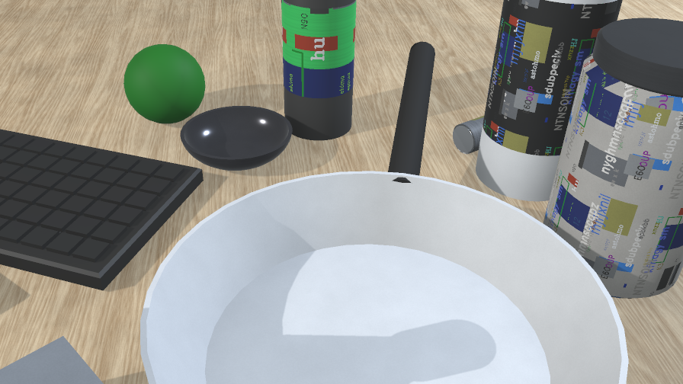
Please tell me the depth of the ball at (164, 84) as seen from the camera. Give it in centimetres. Format: JSON

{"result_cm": 52.5}

Which of these two is further from the camera: the bowl at (236, 137), the surface at (233, 361)? Format: JSON

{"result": "bowl at (236, 137)"}

Tell me if the surface at (476, 183) is beyond 20 centimeters from the camera. Format: JSON

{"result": true}

Which is more close to camera, the surface at (482, 237) or the surface at (681, 112)? Format: JSON

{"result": "surface at (681, 112)"}

Depth to the surface at (633, 130), please. Give it in centimetres. Format: JSON

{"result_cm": 33.5}

Looking at this photo, what's the depth of the surface at (162, 206), in centimetres? Format: JSON

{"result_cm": 44.3}

Where along the depth axis is the surface at (327, 111), counting from the camera, in centimetres? Format: JSON

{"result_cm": 53.7}

how far away is the ball at (164, 84) from the surface at (233, 361)
Give it in centimetres. Format: JSON

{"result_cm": 27.0}

